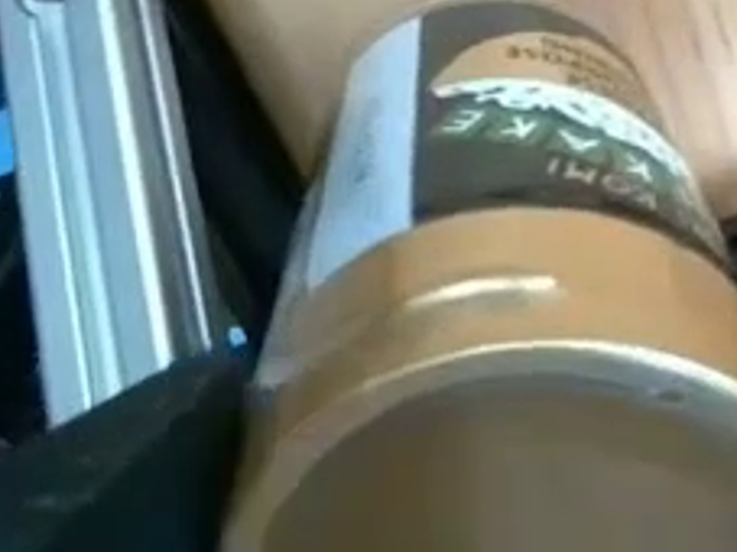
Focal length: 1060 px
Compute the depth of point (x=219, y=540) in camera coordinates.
8.9 cm
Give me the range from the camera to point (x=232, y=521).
9.3 cm
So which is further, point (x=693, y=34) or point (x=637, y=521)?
Point (x=693, y=34)
